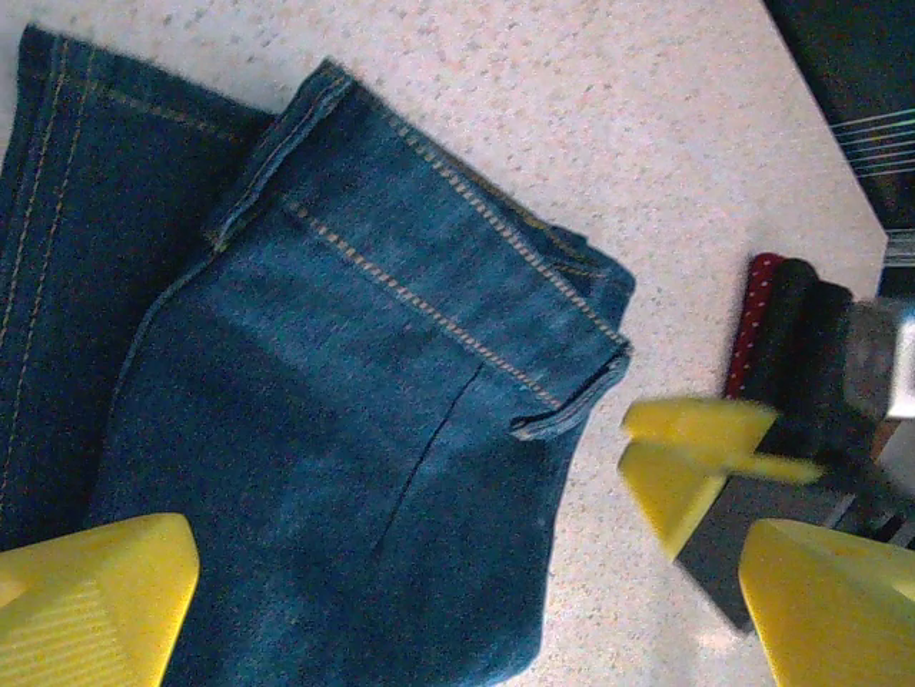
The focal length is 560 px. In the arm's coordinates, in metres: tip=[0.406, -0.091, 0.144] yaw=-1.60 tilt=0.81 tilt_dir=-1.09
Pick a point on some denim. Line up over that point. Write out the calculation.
Denim: at (359, 400)
Spot straight below the gripper: (240, 427)
Gap right in the image ~ 0.041 m
Gap up in the image ~ 0.003 m
Image right, in the arm's axes = (cos(yaw), sin(yaw)) = (cos(-1.60), sin(-1.60)) = (-0.029, -1.000)
Image up, in the arm's axes = (-sin(yaw), cos(yaw)) = (1.000, -0.029)
Move = gap right * image right + gap up * image up = 0.041 * (-0.029, -1.000) + 0.003 * (1.000, -0.029) = (0.002, -0.041) m
Target = tip + move = (0.406, -0.091) + (0.002, -0.041) = (0.408, -0.132) m
Length of the move = sqrt(0.002**2 + (-0.041)**2) = 0.041 m
Lined up before moving (within 0.02 m)? 0.041 >= 0.02, so no
